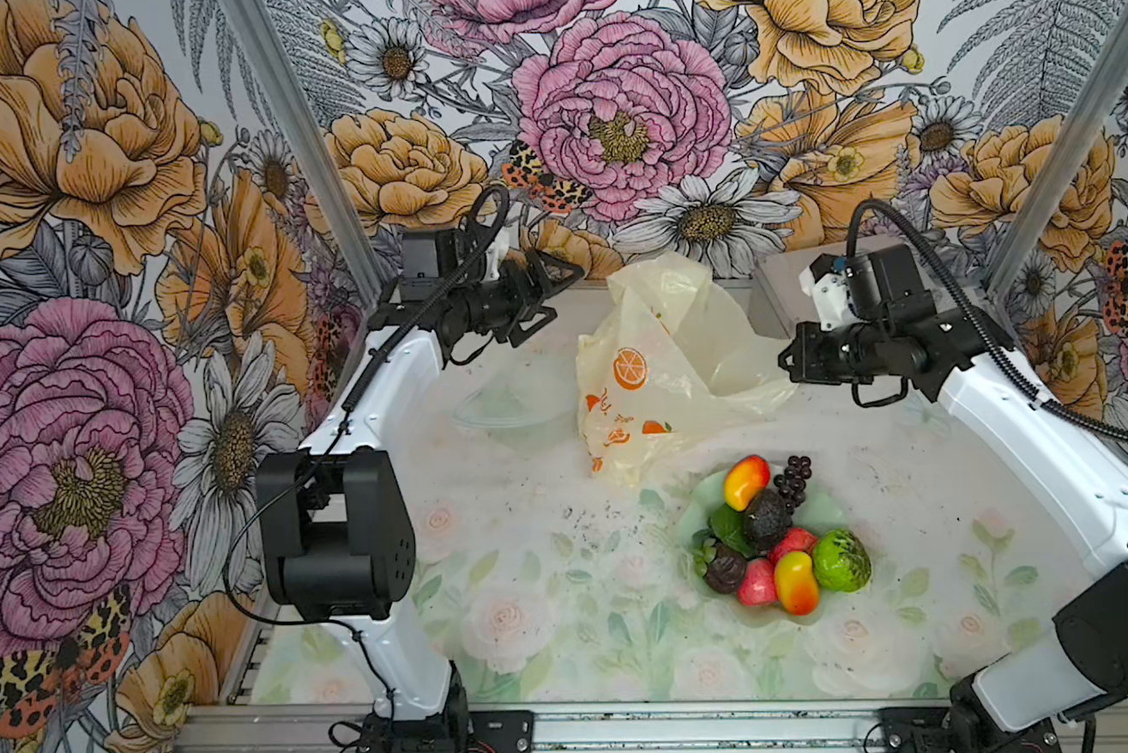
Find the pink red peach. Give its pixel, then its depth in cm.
(757, 587), 81.4 cm
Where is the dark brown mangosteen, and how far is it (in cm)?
(726, 572), 80.8 cm
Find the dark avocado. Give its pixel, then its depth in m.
(769, 515), 0.830 m
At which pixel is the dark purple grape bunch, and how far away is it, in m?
(791, 483), 0.905 m
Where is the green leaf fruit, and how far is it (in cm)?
(728, 525), 86.4 cm
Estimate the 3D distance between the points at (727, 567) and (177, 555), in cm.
65.0
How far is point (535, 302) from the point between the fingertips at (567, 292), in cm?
10.1
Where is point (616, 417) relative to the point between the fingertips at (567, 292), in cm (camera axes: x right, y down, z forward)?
6.5, 17.0, 1.5
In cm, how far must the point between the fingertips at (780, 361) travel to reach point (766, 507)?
18.9
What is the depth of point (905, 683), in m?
0.804
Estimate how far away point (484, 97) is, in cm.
99.9
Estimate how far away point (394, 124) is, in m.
1.033
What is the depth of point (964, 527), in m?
0.937
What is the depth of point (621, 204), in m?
1.151
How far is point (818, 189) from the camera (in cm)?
113.0
